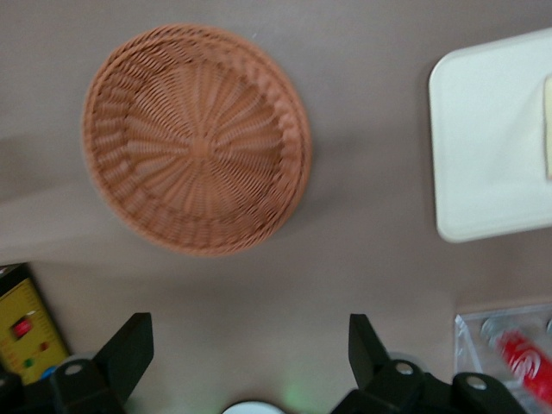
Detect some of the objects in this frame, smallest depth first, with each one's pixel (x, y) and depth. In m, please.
1. white plastic tray: [486, 101]; 0.442 m
2. brown wicker basket: [194, 136]; 0.467 m
3. red bottle: [527, 361]; 0.489 m
4. yellow black box: [32, 344]; 0.555 m
5. clear plastic container: [477, 349]; 0.588 m

